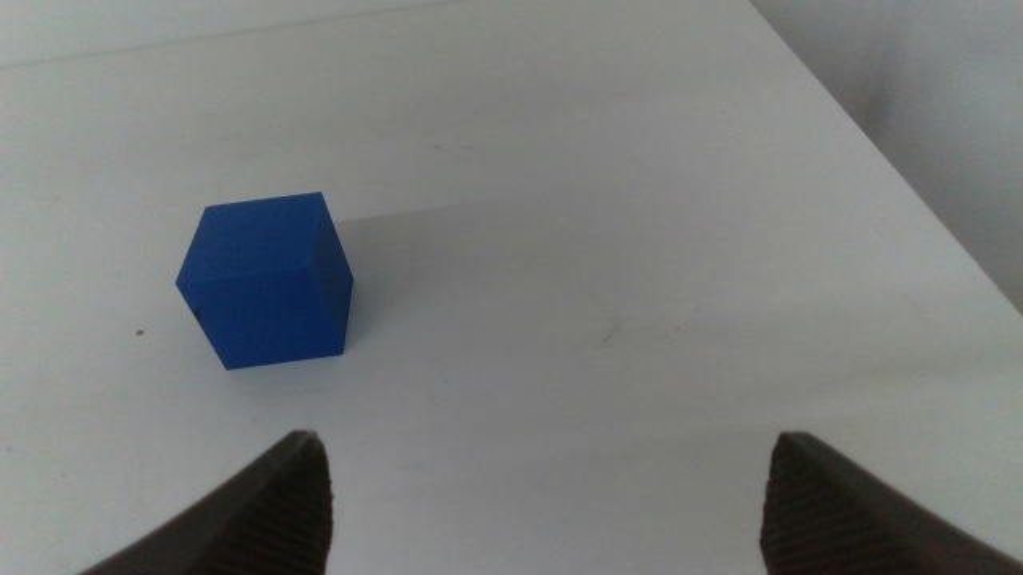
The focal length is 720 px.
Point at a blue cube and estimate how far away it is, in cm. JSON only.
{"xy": [267, 278], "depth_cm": 27.6}
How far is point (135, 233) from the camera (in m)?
0.391
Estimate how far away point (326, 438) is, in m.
0.278
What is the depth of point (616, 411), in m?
0.275
